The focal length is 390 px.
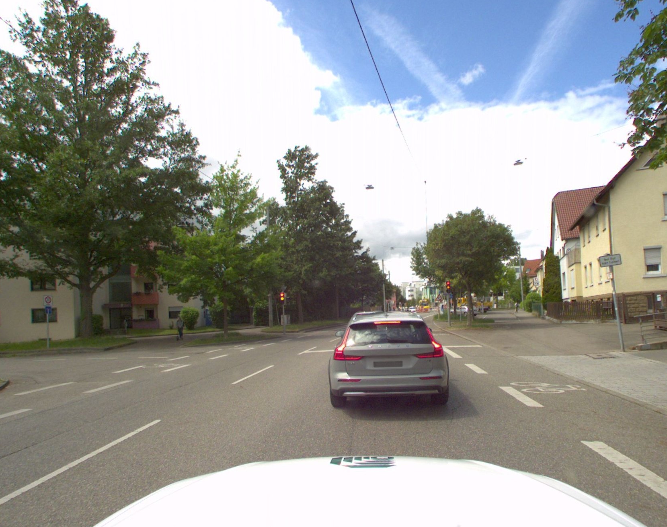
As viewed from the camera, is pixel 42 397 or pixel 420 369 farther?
pixel 42 397

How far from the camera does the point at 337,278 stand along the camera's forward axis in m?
49.8

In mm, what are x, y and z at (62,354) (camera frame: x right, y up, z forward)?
(-14487, -4915, 21486)

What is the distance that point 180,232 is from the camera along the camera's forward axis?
1107 inches

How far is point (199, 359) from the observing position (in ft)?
50.3

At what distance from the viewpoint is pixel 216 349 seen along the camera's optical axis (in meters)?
19.6

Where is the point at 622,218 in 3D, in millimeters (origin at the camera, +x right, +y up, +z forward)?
(16516, 2520, 21658)

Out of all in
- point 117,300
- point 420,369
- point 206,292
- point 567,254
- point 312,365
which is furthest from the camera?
point 117,300

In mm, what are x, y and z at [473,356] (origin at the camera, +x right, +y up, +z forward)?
(4283, -2804, 11406)

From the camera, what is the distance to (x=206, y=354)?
17.4 meters

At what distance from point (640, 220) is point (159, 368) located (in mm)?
25178

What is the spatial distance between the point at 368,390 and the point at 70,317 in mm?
37330

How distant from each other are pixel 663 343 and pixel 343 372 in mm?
11280

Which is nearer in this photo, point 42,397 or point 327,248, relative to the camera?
point 42,397

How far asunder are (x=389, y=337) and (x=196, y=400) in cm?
381

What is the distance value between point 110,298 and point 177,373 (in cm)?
3469

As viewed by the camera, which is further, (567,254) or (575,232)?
(575,232)

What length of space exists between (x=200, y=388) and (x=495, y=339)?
12490 mm

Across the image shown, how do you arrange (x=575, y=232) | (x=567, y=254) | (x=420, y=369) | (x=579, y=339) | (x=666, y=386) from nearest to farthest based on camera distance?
(x=420, y=369)
(x=666, y=386)
(x=579, y=339)
(x=567, y=254)
(x=575, y=232)

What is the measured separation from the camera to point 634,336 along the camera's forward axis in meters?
14.0

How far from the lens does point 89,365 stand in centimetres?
1489

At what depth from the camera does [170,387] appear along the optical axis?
359 inches

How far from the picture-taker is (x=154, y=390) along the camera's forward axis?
8.93m
